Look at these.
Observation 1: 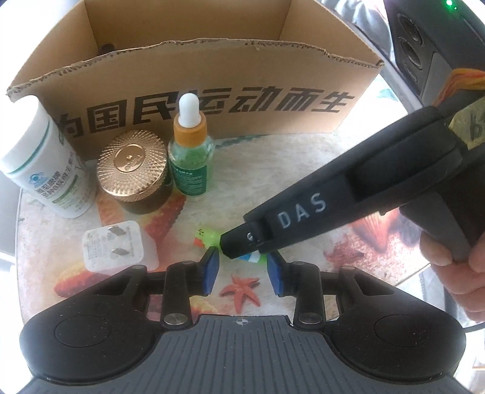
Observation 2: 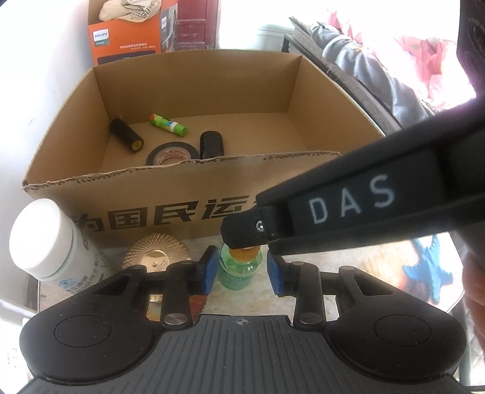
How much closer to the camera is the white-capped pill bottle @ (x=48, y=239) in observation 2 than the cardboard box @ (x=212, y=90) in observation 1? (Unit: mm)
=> 58 mm
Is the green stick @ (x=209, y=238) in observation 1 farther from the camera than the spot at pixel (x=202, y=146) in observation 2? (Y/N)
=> N
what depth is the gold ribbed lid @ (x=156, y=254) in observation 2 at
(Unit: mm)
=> 169 mm
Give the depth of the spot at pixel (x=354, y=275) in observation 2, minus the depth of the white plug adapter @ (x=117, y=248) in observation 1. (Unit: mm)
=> -39 mm
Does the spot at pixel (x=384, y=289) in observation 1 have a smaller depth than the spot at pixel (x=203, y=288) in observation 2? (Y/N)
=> Y
